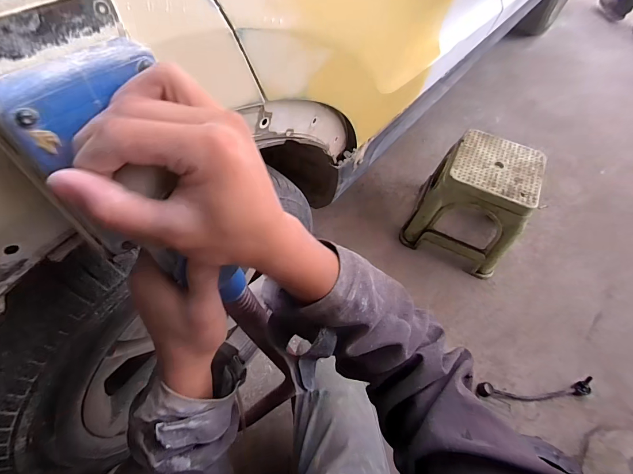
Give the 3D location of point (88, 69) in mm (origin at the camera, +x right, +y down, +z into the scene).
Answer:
(-114, -84, 163)

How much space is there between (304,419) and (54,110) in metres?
0.64

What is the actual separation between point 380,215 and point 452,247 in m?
0.27

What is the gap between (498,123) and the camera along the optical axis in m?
1.48

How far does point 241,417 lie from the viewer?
756 millimetres

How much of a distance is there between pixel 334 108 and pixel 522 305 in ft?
3.21

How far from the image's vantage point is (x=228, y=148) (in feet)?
0.52

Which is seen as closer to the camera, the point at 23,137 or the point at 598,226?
the point at 23,137

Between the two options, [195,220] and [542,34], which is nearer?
[195,220]

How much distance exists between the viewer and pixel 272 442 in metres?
0.86

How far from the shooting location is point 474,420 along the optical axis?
28.6 cm

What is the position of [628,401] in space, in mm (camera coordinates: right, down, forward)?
(898, 473, 938)

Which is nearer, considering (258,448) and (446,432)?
(446,432)

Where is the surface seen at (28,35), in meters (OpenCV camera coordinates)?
(-0.142, -0.099, 0.161)

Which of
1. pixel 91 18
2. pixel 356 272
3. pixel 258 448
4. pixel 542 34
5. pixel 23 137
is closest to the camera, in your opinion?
pixel 23 137

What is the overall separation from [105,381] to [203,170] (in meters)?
0.53

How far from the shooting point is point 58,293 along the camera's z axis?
34.5 centimetres

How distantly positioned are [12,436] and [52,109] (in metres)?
0.42

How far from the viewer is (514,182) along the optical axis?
0.90 meters

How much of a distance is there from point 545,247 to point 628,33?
66.55 inches

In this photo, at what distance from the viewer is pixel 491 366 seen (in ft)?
3.16

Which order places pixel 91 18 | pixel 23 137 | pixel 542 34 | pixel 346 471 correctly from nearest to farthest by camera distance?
pixel 23 137 → pixel 91 18 → pixel 346 471 → pixel 542 34

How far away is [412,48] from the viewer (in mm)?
607
